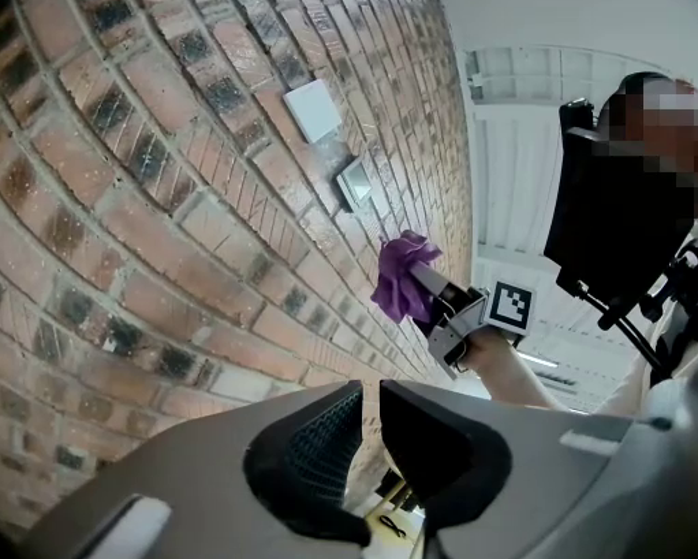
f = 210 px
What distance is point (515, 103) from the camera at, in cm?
76.6

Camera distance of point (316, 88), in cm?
26.3

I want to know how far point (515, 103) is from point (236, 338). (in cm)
170.5

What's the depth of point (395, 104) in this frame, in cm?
42.4

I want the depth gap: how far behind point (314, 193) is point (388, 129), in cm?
9.4

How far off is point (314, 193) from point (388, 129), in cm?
28.8

